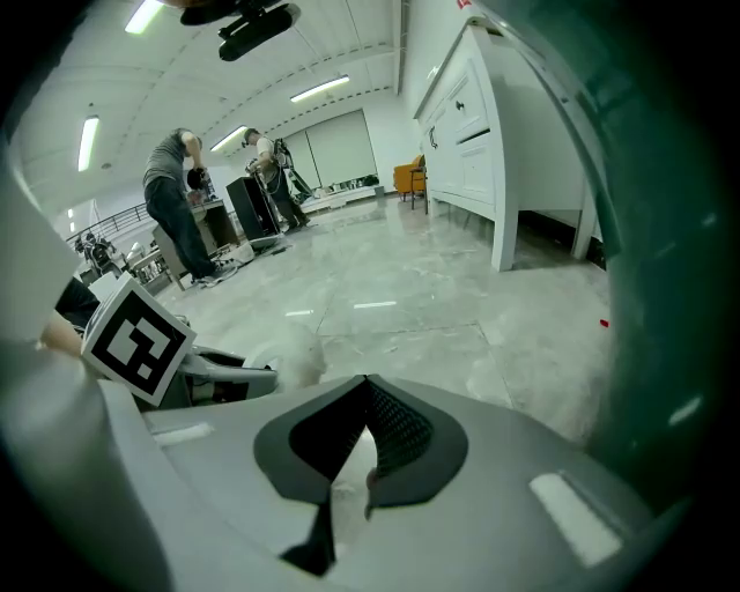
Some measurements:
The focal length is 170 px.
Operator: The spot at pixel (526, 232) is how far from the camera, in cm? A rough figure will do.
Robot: About 70 cm from the camera.
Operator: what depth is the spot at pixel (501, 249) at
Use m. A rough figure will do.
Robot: 0.45 m or so.
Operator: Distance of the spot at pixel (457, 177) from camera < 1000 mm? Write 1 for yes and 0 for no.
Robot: 1
